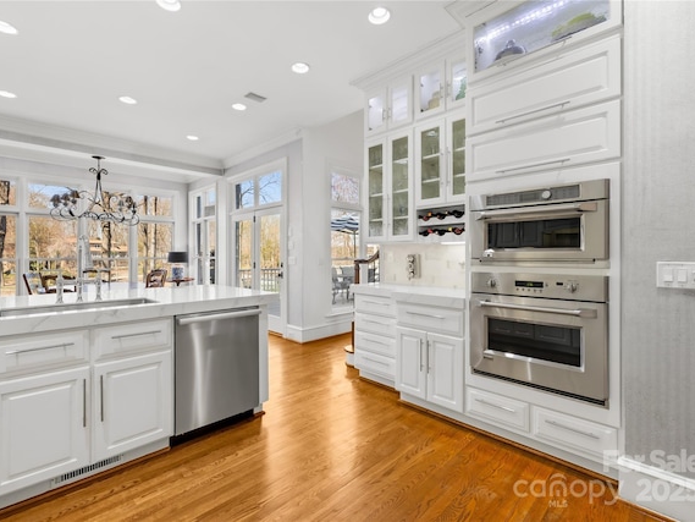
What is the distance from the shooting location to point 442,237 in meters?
3.18

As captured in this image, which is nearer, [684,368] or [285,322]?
[684,368]

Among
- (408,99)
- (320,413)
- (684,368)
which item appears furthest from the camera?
(408,99)

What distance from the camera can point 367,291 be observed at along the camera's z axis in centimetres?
350

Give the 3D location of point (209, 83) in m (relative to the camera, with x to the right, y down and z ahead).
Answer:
(-1.52, -1.94, 3.95)

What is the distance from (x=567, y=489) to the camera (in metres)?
1.96

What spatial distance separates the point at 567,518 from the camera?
173 cm

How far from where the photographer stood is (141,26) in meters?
2.92

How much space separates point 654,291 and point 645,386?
1.57 feet

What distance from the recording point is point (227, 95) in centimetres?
426

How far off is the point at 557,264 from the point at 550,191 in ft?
1.43

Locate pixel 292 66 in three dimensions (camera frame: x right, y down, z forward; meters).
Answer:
(-0.55, -1.93, 3.60)

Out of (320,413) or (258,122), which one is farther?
(258,122)

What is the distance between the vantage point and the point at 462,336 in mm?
2624

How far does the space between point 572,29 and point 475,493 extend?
2643mm

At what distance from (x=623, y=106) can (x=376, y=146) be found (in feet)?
6.98

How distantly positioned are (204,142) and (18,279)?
12.6ft

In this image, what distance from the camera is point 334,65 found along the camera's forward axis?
11.8 feet

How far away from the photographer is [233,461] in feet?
7.09

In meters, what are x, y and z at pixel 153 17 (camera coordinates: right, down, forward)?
(-1.53, -1.91, 2.81)

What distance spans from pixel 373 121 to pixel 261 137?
2.56 m

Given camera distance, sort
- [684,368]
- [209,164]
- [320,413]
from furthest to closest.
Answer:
[209,164] → [320,413] → [684,368]

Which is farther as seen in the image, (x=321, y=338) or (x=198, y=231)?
(x=198, y=231)
